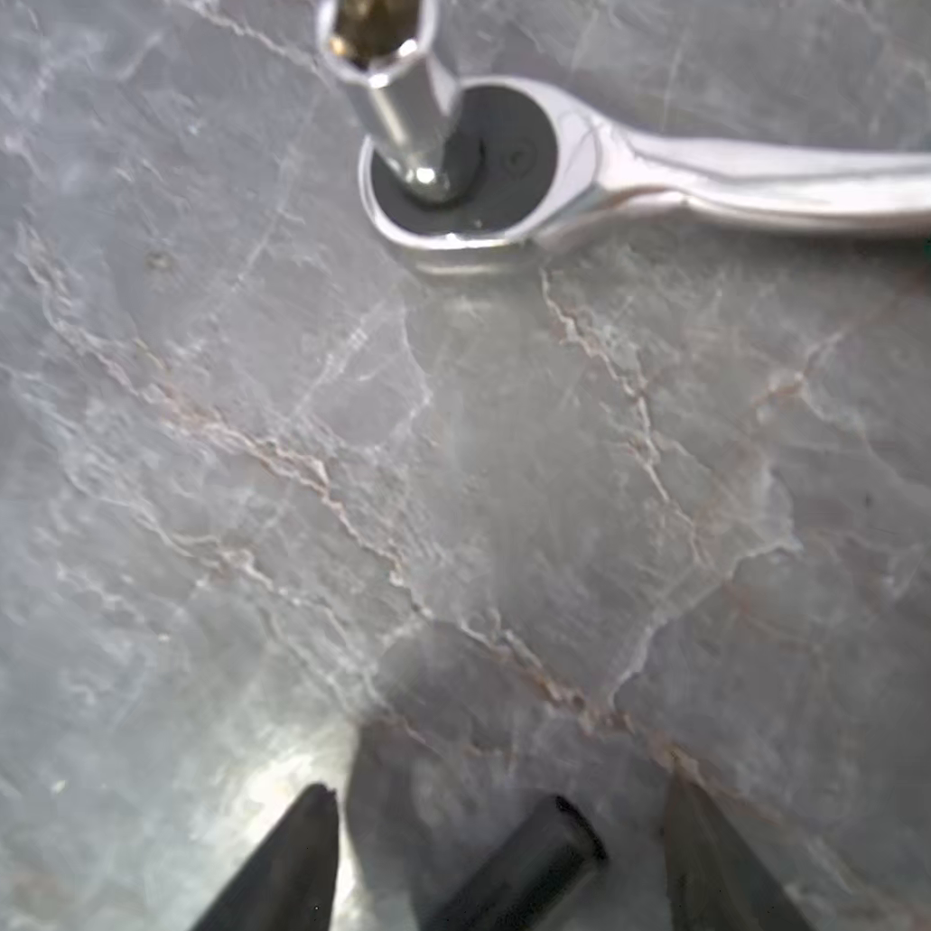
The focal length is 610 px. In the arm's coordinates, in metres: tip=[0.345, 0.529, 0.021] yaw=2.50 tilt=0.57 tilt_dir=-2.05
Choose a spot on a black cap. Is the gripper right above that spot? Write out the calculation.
Black cap: pixel (500, 917)
Where the gripper would land: (497, 800)
Gap right in the image: about 0.002 m
Gap up in the image: about -0.014 m
Image right, in the arm's axes = (cos(yaw), sin(yaw)) = (cos(2.50), sin(2.50)) = (-0.801, 0.598)
Image up, in the arm's axes = (-sin(yaw), cos(yaw)) = (-0.598, -0.801)
Move = gap right * image right + gap up * image up = 0.002 * (-0.801, 0.598) + (-0.014) * (-0.598, -0.801) = (0.007, 0.012) m
Target = tip + move = (0.345, 0.529) + (0.007, 0.012) = (0.352, 0.541) m
Length of the move = sqrt(0.007^2 + 0.012^2) = 0.014 m
Lined up (within 0.02 m)? 0.014 < 0.02, so yes
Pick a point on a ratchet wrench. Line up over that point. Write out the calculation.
Ratchet wrench: pixel (561, 173)
Where the gripper would land: (497, 800)
Gap right in the image: about 0.011 m
Gap up in the image: about 0.091 m
Image right, in the arm's axes = (cos(yaw), sin(yaw)) = (cos(2.50), sin(2.50)) = (-0.801, 0.598)
Image up, in the arm's axes = (-sin(yaw), cos(yaw)) = (-0.598, -0.801)
Move = gap right * image right + gap up * image up = 0.011 * (-0.801, 0.598) + 0.091 * (-0.598, -0.801) = (-0.063, -0.066) m
Target = tip + move = (0.345, 0.529) + (-0.063, -0.066) = (0.282, 0.463) m
Length of the move = sqrt((-0.063)^2 + (-0.066)^2) = 0.091 m
Already lined up (within 0.02 m)? 0.091 >= 0.02, so no
